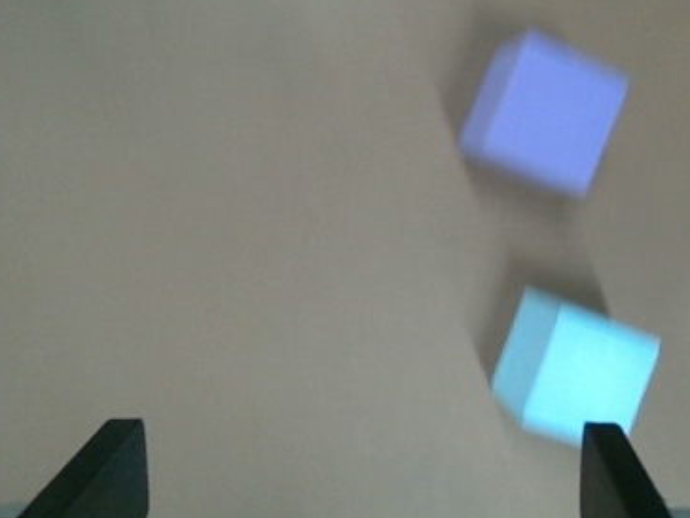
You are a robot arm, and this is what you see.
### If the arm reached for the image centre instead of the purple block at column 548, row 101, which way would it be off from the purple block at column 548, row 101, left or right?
left

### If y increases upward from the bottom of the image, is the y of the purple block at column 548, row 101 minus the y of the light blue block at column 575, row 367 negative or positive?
positive

